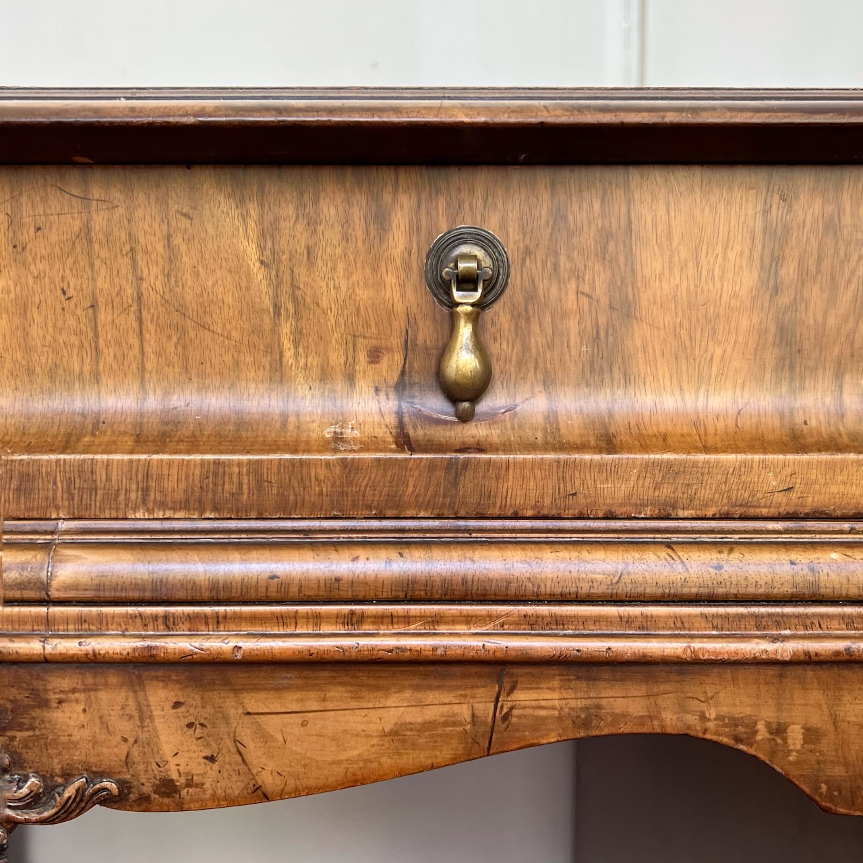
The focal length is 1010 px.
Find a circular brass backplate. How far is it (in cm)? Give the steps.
Location: (467, 247)
Edges: (425, 265), (508, 259)
Span in pixels = √((508 − 425)² + (265 − 259)²) = 83 px
Real span ≈ 2.8 cm
Depth = focal length × real span ÷ span in pixels = 1010 × 2.8 ÷ 83 = 34.1 cm
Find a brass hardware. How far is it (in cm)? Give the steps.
Location: (465, 294)
Edges: (464, 421), (467, 225)
Span in pixels = √((467 − 464)² + (421 − 225)²) = 196 px
Real span ≈ 6.5 cm
Depth = focal length × real span ÷ span in pixels = 1010 × 6.5 ÷ 196 = 33.5 cm
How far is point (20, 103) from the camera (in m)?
0.323
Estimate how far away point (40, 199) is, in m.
0.341
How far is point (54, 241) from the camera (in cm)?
34.2
